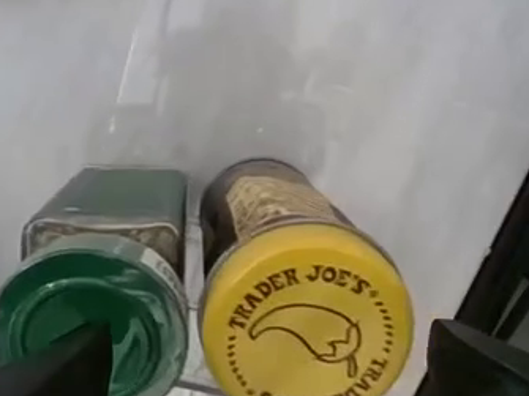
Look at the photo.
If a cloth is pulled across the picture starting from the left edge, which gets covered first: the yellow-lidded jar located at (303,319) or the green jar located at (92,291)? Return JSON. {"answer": "the green jar"}
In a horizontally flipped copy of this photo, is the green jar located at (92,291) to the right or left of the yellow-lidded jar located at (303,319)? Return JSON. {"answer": "right"}
